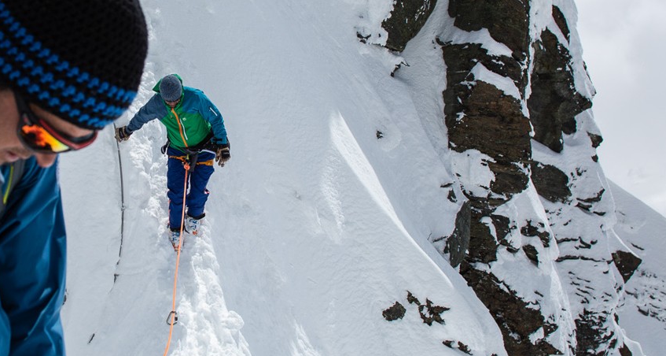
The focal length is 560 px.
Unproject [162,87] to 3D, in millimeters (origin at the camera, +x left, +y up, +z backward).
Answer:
(1975, 1066, -6302)

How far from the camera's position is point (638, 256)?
1481 inches

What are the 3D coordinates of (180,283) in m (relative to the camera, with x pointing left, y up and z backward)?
(1.85, -1.28, -6.53)

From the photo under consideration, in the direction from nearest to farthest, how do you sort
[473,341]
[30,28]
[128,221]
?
1. [30,28]
2. [128,221]
3. [473,341]

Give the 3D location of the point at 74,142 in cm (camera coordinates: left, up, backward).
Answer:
(73, 11, -148)

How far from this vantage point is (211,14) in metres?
11.2

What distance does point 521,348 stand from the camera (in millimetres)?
16585

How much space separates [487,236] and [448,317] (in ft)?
16.8

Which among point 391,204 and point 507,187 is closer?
point 391,204

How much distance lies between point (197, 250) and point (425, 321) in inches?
221

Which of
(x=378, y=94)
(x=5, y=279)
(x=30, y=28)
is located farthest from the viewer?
(x=378, y=94)

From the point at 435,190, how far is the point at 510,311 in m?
3.92

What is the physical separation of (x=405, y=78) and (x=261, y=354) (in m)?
12.2

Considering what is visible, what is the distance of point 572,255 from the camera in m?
24.9

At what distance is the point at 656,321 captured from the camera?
40.0 metres

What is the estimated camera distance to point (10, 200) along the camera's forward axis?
1.67 metres

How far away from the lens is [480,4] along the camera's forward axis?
18.5 meters

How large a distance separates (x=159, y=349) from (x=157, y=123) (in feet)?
13.0

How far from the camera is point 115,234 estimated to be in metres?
6.66

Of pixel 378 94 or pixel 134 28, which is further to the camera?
pixel 378 94

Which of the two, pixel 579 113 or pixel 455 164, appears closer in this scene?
pixel 455 164

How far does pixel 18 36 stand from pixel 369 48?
16007 mm

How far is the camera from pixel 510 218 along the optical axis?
1666 cm
